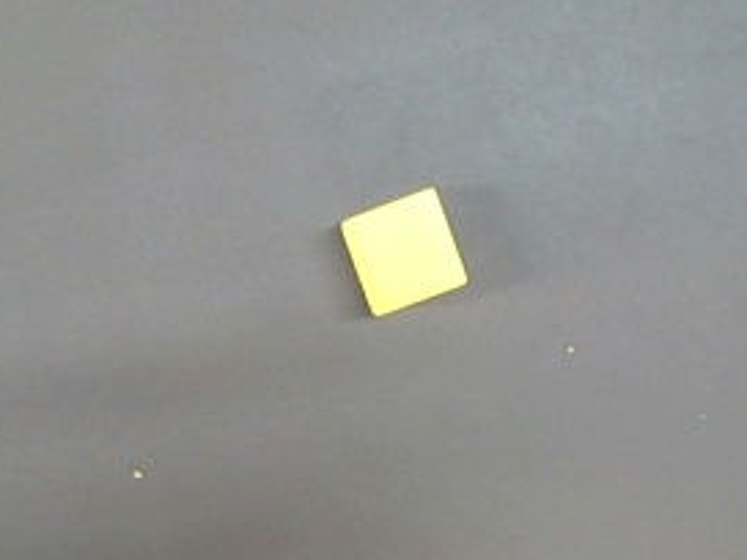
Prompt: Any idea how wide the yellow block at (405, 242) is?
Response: Around 4.9 centimeters.

